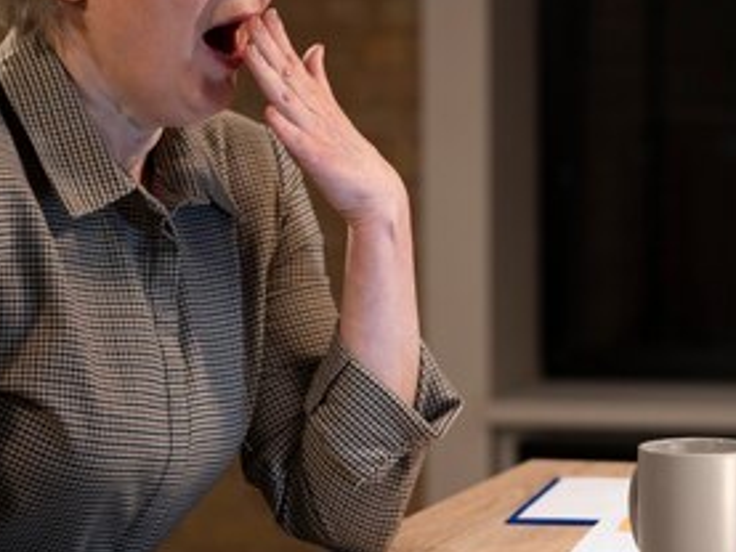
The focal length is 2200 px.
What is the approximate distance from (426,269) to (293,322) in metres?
2.16

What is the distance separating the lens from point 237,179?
6.95ft

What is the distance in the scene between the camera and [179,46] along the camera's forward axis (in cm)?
193

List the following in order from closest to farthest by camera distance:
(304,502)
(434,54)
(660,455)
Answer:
(660,455) → (304,502) → (434,54)

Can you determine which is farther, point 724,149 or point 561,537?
point 724,149

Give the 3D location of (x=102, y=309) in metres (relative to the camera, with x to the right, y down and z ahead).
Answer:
(-0.23, 0.03, 1.89)

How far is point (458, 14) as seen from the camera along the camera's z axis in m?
4.18

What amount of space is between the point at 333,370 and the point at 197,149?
24 cm

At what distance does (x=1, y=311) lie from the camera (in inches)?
72.2

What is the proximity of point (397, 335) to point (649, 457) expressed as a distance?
0.37 metres

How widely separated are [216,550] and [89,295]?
9.00 feet

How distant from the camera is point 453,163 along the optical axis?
13.8ft

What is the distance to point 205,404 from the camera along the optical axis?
1.97 metres

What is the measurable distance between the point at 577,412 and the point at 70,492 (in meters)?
2.40

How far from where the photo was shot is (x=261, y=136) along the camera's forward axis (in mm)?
2184

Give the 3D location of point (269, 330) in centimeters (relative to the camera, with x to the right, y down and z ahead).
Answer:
(-9, 5, 212)

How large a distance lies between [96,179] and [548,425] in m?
2.43

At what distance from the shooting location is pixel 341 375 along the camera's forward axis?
2.04 m

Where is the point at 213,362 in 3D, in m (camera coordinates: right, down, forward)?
(-0.14, 0.08, 2.00)

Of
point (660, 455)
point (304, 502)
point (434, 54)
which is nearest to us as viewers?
point (660, 455)

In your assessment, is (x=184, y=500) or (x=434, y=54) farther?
(x=434, y=54)

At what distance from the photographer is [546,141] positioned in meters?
4.46
